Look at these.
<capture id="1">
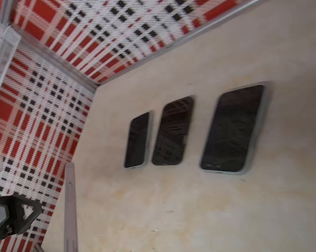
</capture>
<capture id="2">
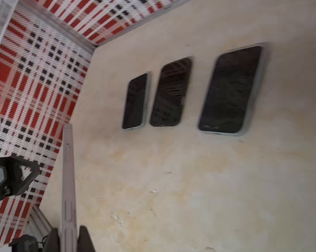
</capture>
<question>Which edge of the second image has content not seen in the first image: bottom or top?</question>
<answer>bottom</answer>
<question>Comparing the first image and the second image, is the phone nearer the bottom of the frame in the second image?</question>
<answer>no</answer>
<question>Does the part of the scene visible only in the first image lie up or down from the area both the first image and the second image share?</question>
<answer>up</answer>
